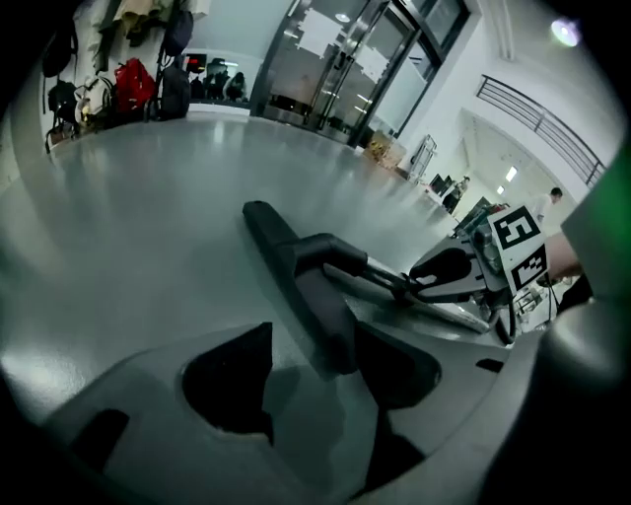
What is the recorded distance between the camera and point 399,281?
0.22 meters

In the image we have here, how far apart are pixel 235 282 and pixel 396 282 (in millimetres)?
236

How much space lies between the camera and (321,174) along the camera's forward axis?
547 millimetres

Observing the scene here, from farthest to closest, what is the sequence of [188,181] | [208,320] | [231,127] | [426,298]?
[231,127]
[188,181]
[426,298]
[208,320]

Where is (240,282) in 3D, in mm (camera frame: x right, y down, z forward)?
(-89, 39, 163)

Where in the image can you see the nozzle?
[282, 257]

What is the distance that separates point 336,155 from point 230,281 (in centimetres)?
118.7

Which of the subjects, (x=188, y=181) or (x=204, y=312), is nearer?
(x=204, y=312)

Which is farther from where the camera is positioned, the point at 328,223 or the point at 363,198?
the point at 363,198

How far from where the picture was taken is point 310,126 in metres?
1.75

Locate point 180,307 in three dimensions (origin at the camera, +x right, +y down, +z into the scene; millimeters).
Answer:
(-138, 59, 116)

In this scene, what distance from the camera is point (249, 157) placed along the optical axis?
0.42 meters

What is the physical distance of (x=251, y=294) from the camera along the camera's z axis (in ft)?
0.53

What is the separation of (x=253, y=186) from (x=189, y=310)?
0.27 m

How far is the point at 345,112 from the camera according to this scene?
174.3cm

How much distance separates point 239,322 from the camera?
135mm

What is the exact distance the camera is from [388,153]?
207.9 centimetres

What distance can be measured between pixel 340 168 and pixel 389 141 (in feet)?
6.71
